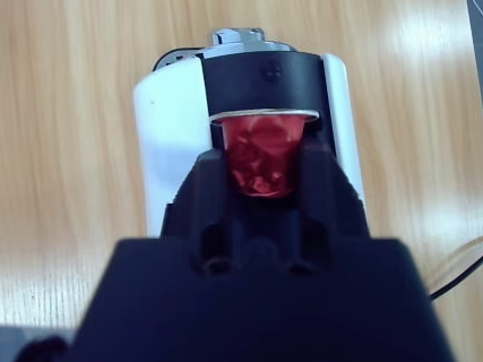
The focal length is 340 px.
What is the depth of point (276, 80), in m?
0.120
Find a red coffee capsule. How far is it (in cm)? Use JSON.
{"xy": [260, 157], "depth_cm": 11.5}
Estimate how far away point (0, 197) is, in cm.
28.3
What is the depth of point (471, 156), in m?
0.424
